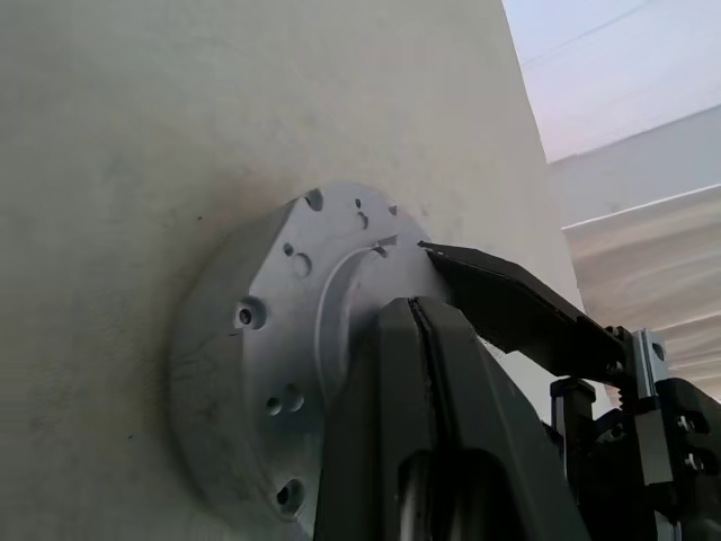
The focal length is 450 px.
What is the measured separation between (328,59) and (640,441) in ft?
0.55

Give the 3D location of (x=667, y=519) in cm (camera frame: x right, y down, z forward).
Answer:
(7.5, 6.0, 10.6)

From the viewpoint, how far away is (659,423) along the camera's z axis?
11.8 cm

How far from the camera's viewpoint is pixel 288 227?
92 mm

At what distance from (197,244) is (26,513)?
2.38 inches

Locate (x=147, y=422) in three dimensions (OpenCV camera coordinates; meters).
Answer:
(-0.043, 0.030, 0.088)

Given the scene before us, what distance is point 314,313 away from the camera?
92mm

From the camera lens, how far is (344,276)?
9.9 cm

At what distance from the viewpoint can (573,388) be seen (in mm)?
142

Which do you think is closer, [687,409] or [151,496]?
[151,496]

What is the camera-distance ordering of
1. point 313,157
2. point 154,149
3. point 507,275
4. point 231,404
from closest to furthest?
1. point 231,404
2. point 154,149
3. point 507,275
4. point 313,157

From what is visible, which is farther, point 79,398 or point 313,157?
point 313,157

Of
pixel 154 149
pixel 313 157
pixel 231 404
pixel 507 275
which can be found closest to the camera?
pixel 231 404

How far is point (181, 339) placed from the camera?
0.297 ft

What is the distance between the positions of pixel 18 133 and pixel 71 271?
27mm

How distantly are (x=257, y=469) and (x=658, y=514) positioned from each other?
3.96 inches

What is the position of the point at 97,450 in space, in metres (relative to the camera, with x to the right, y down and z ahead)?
(-0.048, 0.033, 0.079)

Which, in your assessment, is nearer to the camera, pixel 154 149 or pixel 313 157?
pixel 154 149

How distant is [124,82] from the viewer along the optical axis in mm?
100

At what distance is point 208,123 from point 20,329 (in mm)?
68

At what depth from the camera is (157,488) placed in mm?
86

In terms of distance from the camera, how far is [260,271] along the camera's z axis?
0.272 ft

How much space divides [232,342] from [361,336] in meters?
0.03
